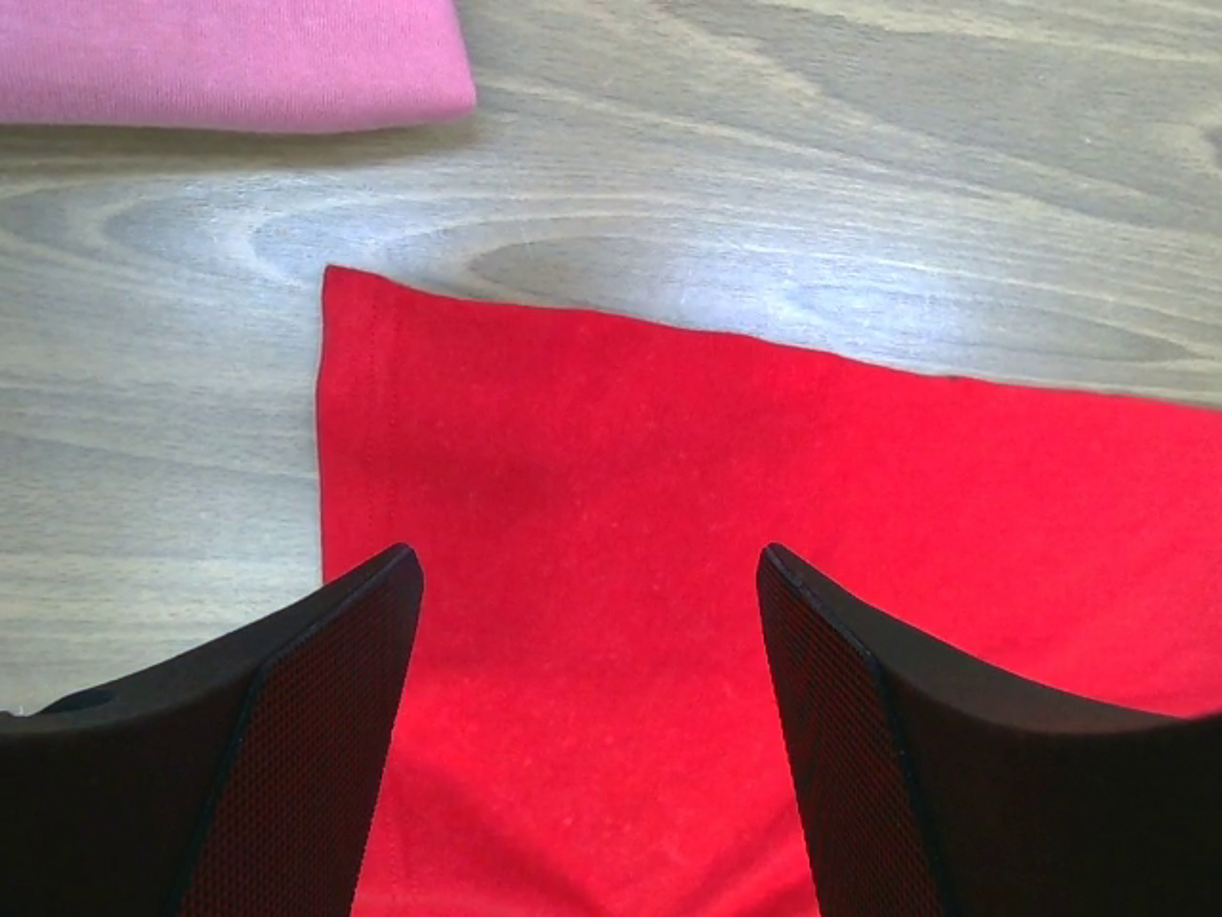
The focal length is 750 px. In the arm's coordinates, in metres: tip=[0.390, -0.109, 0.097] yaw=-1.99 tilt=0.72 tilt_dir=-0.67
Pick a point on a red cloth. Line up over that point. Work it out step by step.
Red cloth: pixel (587, 472)
Going straight down, the gripper lands at: (540, 483)
Error right in the picture ~ 0.014 m
Error up in the picture ~ 0.003 m
Picture right, in the arm's axes = (cos(yaw), sin(yaw)) = (cos(-1.99), sin(-1.99)) = (-0.407, -0.913)
Picture up, in the arm's axes = (-sin(yaw), cos(yaw)) = (0.913, -0.407)
Move = error right * picture right + error up * picture up = 0.014 * (-0.407, -0.913) + 0.003 * (0.913, -0.407) = (-0.003, -0.014) m
Goal = tip + move = (0.390, -0.109) + (-0.003, -0.014) = (0.387, -0.123) m
Length of the move = sqrt((-0.003)**2 + (-0.014)**2) = 0.014 m
Lined up to begin with (within 0.02 m)? 0.014 < 0.02, so yes
